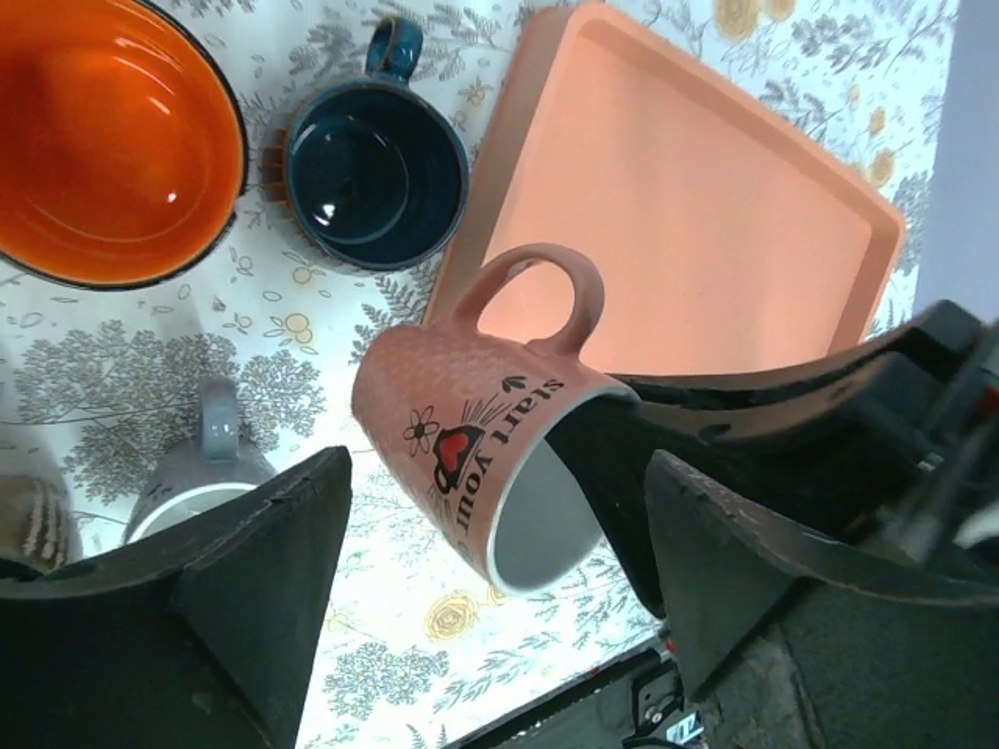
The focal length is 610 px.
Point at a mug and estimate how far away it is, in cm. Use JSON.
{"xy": [456, 404], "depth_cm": 16.8}
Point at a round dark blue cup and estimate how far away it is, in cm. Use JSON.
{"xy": [372, 159], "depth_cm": 29.7}
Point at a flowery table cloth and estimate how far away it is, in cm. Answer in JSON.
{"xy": [425, 656], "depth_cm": 40.4}
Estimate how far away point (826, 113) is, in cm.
44.1
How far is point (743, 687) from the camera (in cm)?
8.7
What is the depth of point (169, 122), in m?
0.25
